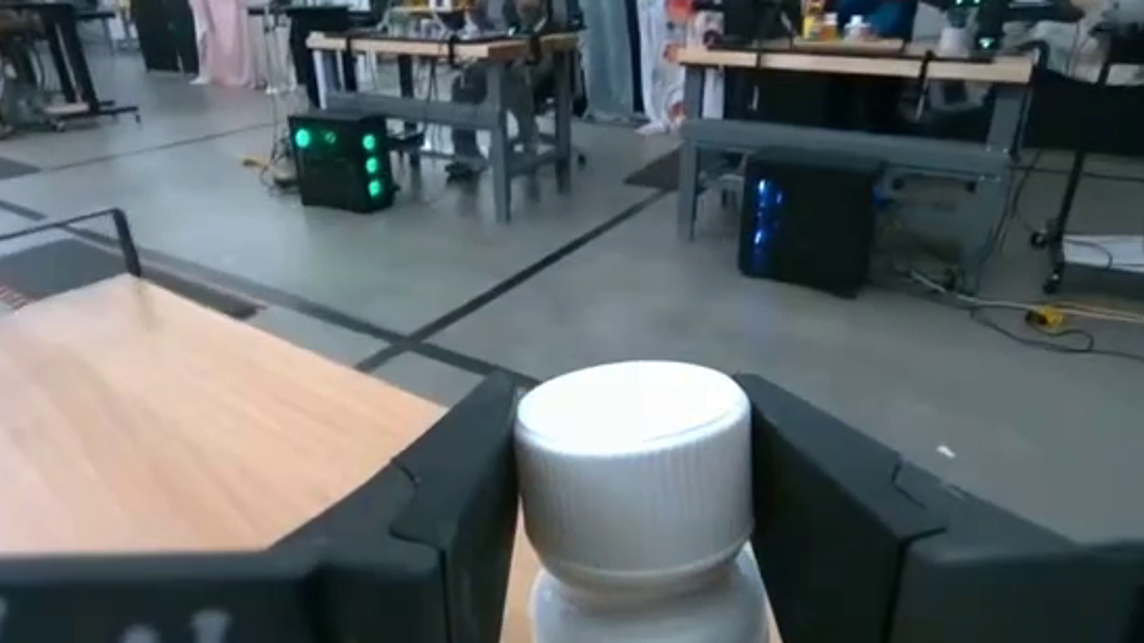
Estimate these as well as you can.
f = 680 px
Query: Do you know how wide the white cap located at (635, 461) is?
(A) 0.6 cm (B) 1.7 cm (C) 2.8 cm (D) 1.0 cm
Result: C
